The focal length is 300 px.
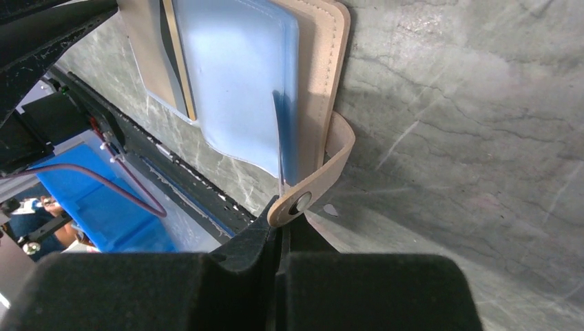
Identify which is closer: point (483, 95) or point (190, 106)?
point (483, 95)

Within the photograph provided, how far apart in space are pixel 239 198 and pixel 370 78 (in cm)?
17.5

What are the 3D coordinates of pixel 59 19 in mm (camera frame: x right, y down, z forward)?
(-119, -72, 148)

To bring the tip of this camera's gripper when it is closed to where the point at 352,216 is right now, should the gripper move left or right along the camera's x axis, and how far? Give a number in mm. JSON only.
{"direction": "right", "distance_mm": 35}

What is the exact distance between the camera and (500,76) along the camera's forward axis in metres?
0.076

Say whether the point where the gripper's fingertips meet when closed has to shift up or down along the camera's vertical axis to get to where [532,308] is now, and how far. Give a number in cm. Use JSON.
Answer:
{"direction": "down", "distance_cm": 3.6}

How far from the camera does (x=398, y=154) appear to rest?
0.112 metres

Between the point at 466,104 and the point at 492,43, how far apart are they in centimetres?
1.8

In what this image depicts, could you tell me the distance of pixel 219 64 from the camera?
0.444 ft

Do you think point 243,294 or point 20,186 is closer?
point 243,294

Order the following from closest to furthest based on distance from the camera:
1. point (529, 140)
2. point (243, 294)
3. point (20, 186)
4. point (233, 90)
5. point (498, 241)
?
point (243, 294), point (529, 140), point (498, 241), point (233, 90), point (20, 186)

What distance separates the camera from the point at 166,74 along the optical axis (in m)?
0.177

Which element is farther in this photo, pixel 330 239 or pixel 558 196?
pixel 330 239

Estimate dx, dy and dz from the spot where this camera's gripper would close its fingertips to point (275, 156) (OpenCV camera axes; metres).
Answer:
(-0.005, -0.022, 0.004)

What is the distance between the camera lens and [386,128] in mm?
109

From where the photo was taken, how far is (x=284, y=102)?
0.120 metres

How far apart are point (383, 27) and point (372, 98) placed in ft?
0.080

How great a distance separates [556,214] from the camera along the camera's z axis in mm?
86

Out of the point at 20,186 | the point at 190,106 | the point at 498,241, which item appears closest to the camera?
the point at 498,241

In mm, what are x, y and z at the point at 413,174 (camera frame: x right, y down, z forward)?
(44, 4, 113)

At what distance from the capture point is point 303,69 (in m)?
0.110

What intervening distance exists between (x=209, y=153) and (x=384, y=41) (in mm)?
179

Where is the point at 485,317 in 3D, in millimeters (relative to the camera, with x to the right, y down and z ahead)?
(84, 68, 132)

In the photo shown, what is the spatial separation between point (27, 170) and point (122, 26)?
31.3 cm

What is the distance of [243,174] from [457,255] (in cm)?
14.4

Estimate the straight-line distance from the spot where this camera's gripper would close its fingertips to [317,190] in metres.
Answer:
0.038

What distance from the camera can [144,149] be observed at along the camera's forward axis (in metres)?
0.367
